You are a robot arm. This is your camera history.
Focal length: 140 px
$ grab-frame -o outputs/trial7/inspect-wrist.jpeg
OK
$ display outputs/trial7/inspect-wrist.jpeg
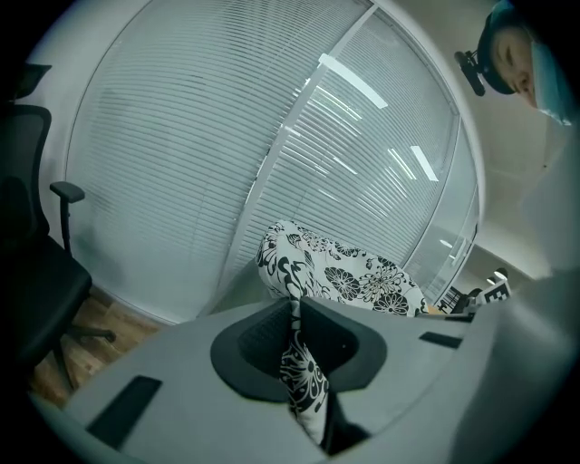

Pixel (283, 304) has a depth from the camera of 92 mm.
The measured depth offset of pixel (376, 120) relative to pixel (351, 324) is 268 mm.
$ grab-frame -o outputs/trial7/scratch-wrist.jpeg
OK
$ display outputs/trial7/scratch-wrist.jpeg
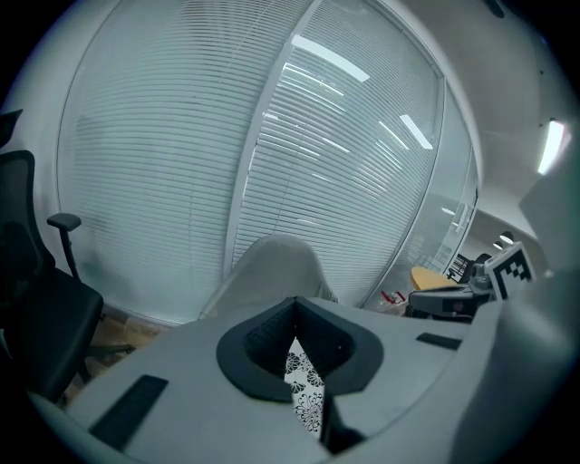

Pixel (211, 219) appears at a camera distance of 473 mm.
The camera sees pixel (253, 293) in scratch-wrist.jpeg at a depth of 458 mm.
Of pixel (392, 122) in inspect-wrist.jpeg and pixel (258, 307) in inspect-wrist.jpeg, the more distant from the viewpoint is pixel (392, 122) in inspect-wrist.jpeg.
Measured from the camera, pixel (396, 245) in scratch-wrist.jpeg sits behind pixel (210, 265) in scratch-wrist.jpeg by 275 mm.
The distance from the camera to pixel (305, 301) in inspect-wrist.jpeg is 93 mm.
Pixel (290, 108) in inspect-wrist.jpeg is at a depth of 306 mm.
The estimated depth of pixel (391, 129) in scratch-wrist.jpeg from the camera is 490 mm.
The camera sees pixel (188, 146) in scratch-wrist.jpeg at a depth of 353 mm.
